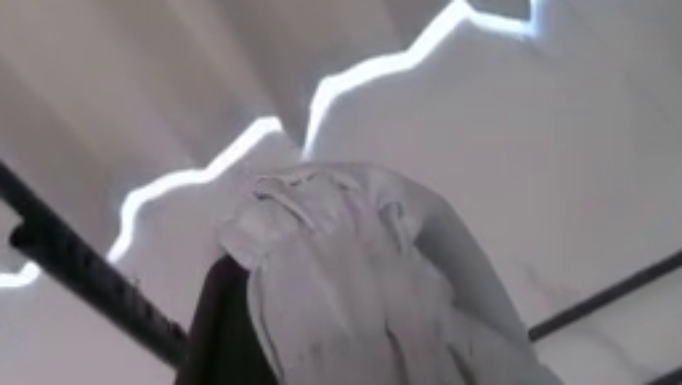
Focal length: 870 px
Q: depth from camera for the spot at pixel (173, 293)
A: I'd say 1.45 metres.
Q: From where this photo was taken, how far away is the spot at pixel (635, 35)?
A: I'd estimate 1.45 metres.
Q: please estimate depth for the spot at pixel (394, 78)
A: Its depth is about 1.54 metres.
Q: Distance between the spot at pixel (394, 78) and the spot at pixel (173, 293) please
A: Roughly 0.53 metres in a straight line.
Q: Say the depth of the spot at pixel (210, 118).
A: 1.48 metres.
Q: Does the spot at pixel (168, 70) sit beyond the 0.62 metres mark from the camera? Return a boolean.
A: True
